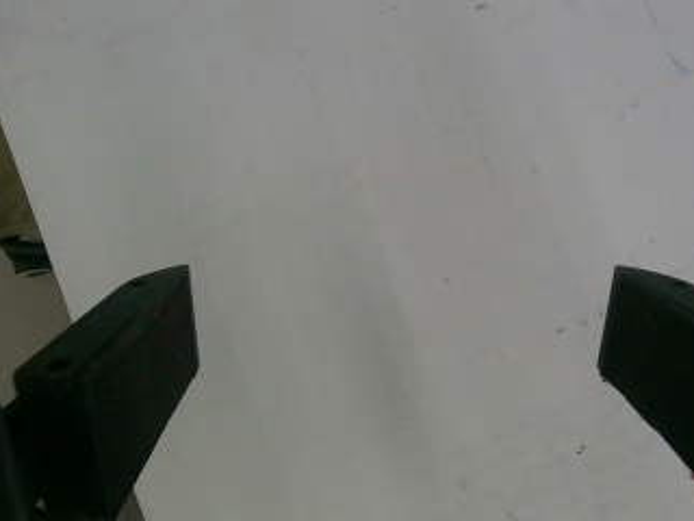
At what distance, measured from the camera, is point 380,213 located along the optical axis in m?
0.214

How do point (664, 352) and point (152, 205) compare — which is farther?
point (152, 205)

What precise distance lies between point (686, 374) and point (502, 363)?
14.1 cm

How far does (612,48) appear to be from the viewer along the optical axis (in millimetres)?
217

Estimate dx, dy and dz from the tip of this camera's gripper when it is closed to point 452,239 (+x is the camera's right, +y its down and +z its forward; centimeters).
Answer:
(3.8, -1.6, 10.2)

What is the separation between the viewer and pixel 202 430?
21.1 cm

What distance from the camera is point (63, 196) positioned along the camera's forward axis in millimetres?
212

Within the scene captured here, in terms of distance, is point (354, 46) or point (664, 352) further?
point (354, 46)

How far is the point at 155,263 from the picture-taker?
212 mm

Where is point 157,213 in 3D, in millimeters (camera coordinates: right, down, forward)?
(-85, -21, 213)

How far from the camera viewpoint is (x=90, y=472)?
6.3 centimetres

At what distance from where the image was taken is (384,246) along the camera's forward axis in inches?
8.40

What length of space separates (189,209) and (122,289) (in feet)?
0.437

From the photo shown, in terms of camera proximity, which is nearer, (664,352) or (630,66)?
(664,352)

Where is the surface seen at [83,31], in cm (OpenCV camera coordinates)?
(-12.0, -10.4, 21.4)

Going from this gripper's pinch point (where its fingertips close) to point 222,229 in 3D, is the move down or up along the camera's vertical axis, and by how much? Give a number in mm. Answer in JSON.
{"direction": "up", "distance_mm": 21}

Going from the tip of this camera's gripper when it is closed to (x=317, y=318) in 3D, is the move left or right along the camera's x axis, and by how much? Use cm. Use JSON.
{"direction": "left", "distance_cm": 2.3}

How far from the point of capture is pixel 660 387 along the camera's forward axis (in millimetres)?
81

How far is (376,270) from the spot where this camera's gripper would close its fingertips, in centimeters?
10.1

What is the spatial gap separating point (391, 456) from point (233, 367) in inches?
3.20

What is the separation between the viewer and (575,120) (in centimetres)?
21.6

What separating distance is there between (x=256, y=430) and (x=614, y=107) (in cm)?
22.1

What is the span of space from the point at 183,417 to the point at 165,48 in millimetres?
167

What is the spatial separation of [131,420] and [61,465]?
1.1 cm

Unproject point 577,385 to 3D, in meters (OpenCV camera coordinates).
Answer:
(0.105, 0.057, 0.213)
